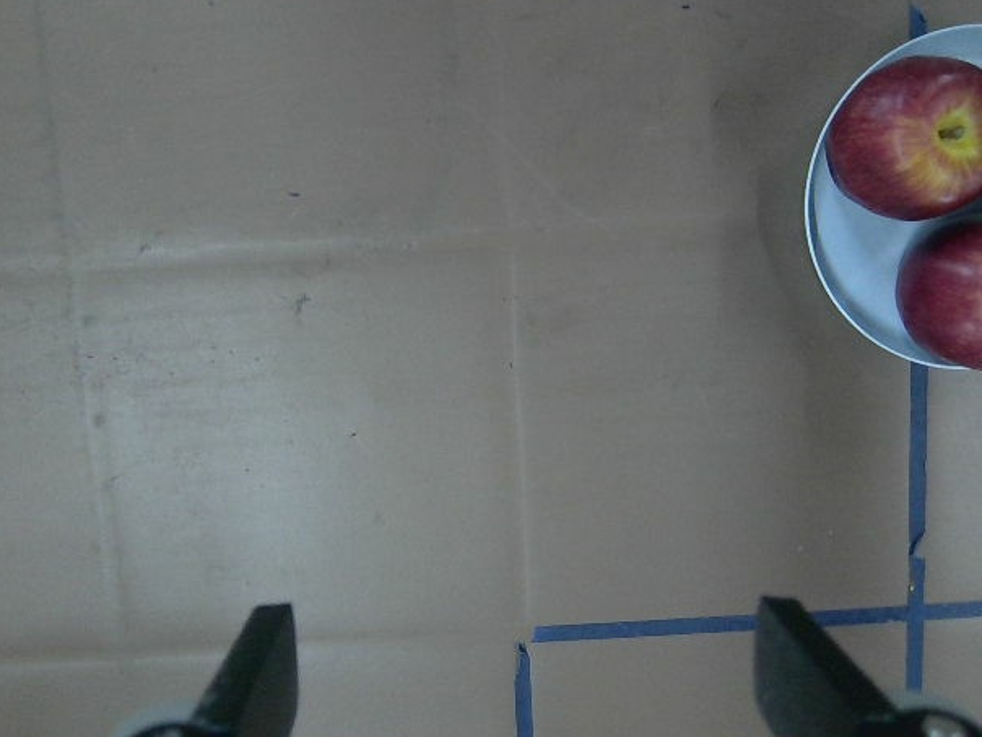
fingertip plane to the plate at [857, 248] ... 270 mm
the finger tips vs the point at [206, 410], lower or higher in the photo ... Lower
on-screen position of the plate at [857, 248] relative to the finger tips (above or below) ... Above
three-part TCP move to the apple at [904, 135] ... Right: 192 mm, then up: 134 mm, then forward: 208 mm
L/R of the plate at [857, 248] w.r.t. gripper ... Right
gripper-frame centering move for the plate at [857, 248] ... Right: 204 mm, then up: 83 mm
